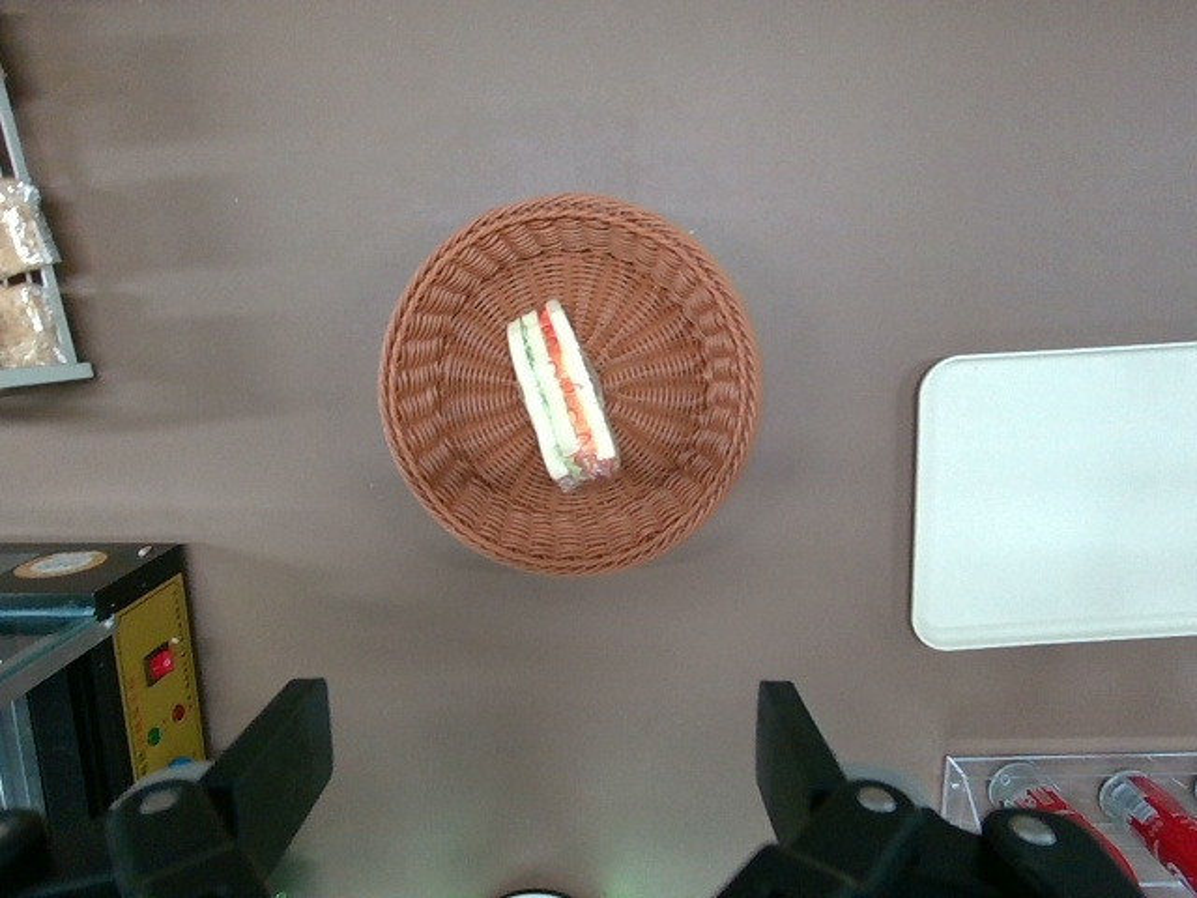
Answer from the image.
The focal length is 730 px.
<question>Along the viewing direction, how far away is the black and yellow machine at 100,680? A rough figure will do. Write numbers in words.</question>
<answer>Five hundred twenty-three millimetres</answer>
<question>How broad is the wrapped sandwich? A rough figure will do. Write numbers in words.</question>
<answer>Fifty-four millimetres</answer>
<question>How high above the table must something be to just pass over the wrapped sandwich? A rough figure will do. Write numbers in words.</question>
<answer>One hundred twenty-five millimetres</answer>
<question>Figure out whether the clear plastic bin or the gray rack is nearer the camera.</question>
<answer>The gray rack</answer>
